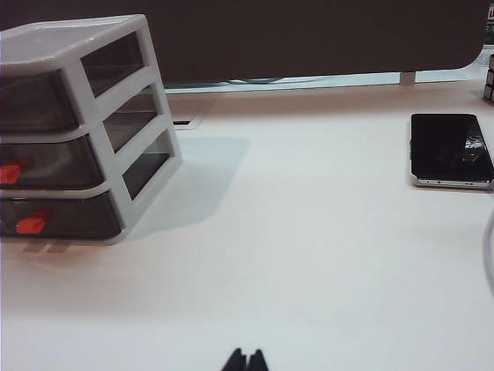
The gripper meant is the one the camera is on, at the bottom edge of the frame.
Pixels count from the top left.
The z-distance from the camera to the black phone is 16 inches.
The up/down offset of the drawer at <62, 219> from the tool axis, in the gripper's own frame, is 4 inches down.
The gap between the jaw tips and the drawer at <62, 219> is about 12 inches.
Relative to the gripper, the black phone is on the right.
